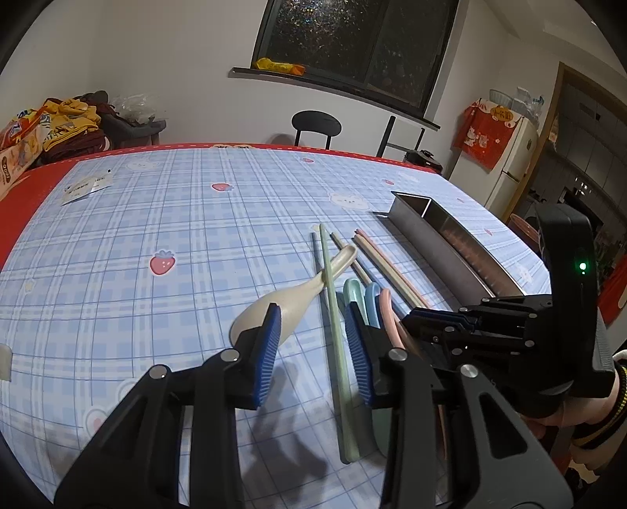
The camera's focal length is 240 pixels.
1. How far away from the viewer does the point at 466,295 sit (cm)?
23.1 cm
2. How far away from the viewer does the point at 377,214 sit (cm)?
35.9 cm
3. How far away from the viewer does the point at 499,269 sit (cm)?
25.6 cm
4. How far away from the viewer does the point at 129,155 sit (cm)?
34.0 cm
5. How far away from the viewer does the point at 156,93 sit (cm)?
75.7 cm
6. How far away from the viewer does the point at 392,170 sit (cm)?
60.3 cm
